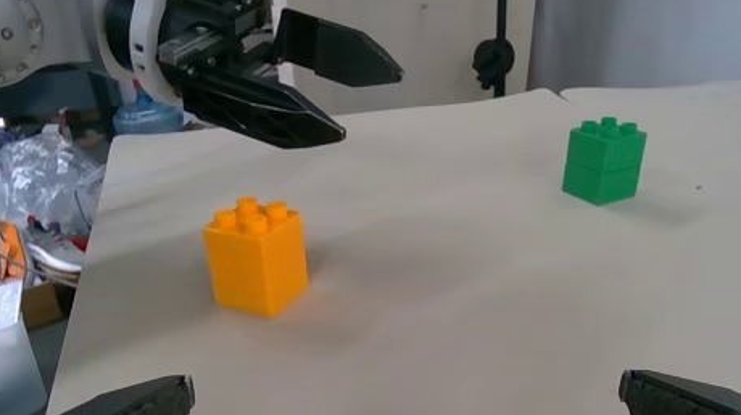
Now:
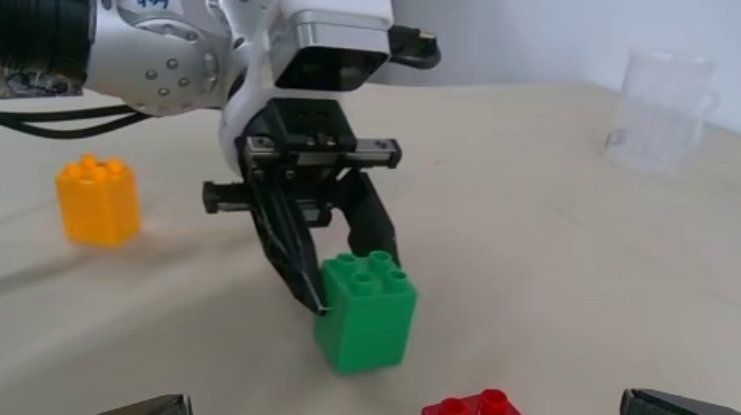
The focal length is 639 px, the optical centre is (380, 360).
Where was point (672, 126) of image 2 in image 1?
out of view
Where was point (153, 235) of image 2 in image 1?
[325, 296]
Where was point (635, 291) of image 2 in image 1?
out of view
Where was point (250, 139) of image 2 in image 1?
moved
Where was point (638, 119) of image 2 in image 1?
out of view
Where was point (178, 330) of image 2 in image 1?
out of view
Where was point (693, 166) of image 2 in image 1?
out of view
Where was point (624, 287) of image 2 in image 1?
out of view
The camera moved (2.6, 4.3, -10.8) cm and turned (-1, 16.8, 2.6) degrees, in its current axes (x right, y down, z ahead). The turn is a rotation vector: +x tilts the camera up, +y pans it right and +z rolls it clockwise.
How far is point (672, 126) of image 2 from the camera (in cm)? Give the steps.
Same point in image 1: out of view, so can't triangulate
Estimated depth ≈ 56.5 cm
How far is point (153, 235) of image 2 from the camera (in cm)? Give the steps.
Same point in image 1: (325, 296)
Lens distortion: small
With the camera's turn undone = (325, 296) rotated by (1, -16.8, -2.6) degrees = (122, 287)
Disparity in y = 287 − 235 = 52 px
Pixels from centre = 287 − 360 = -73 px
Depth = (focal length × move down − pixels from centre × move ahead) / disparity = (639 × 4.3 − (-73) × (-10.8)) / 52 = (2747.7 − 788.4) / 52 = 1959.3 / 52 = 37.7 cm
